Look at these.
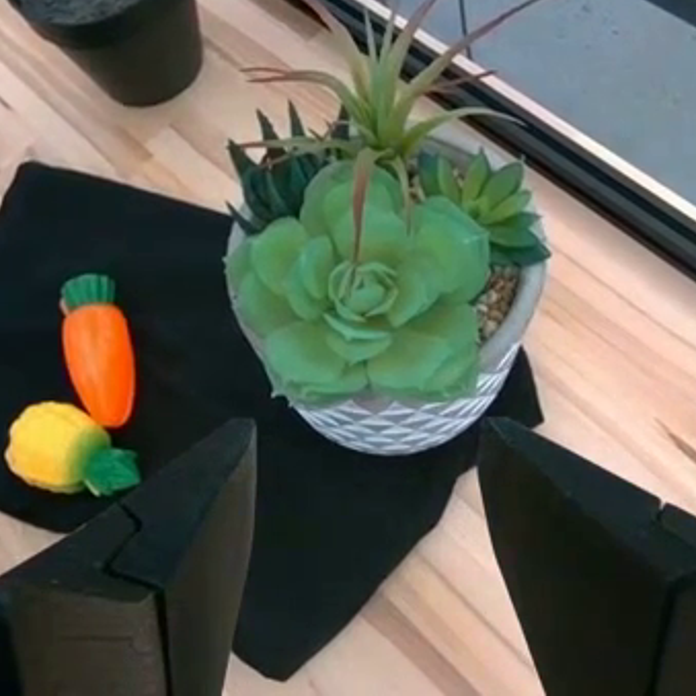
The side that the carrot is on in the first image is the left.
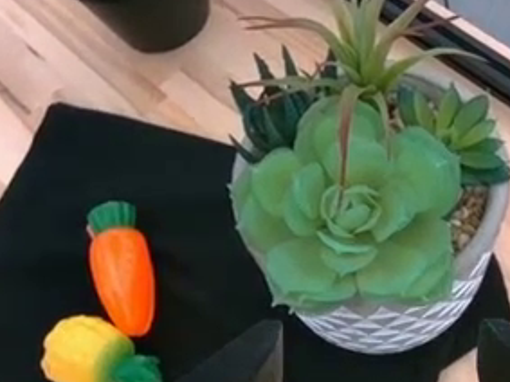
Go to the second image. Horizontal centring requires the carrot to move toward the right.
